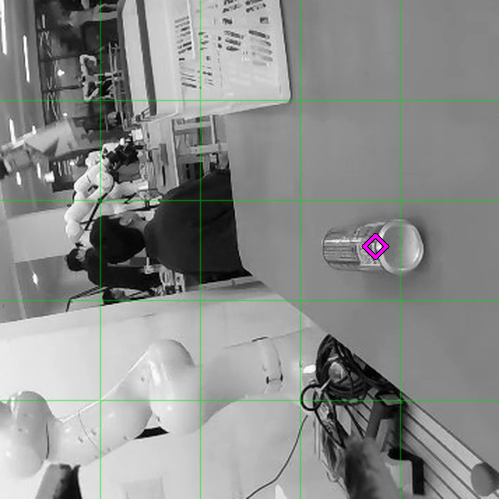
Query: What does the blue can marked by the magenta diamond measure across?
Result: 4.9 cm
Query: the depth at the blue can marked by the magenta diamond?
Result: 45.2 cm
